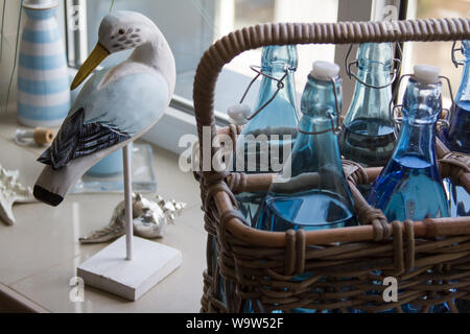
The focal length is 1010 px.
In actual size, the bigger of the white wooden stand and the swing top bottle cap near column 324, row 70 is the white wooden stand.
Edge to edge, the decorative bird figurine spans 9.8 centimetres.
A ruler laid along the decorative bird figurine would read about 23.0 centimetres.
